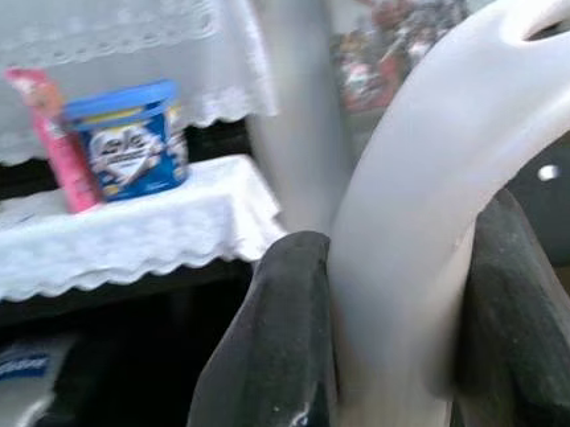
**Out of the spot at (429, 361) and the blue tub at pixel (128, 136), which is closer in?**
spot at (429, 361)

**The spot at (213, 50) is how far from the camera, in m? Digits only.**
1.062

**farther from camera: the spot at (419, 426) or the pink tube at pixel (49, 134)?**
pink tube at pixel (49, 134)

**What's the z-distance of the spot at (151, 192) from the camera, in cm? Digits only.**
93.9

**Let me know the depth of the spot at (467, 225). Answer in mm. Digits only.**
65

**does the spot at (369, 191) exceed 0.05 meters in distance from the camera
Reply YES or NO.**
YES.

